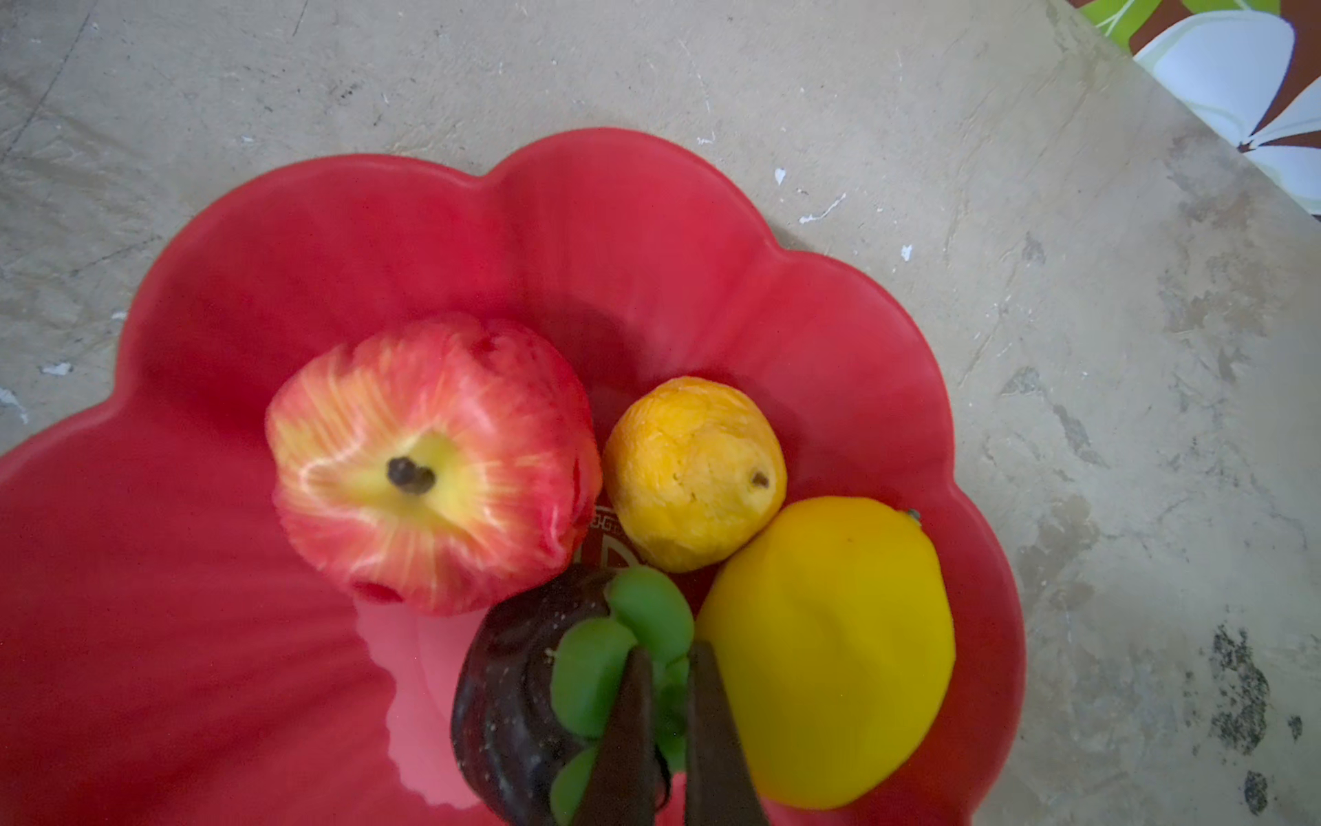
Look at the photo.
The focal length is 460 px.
**Which way must the red apple move to reach the bigger lemon seen at [830, 644], left or right?**
Right

**Relative to the small yellow lemon seen at [693, 472], which way is the red apple in the photo: right or left?**
Left

**Check this for me: is the small yellow lemon seen at [693, 472] narrower than 3 cm? True or false?**
False

**In this photo, which way must the red apple travel vertically to reach the bigger lemon seen at [830, 644]: up or down?**
Down

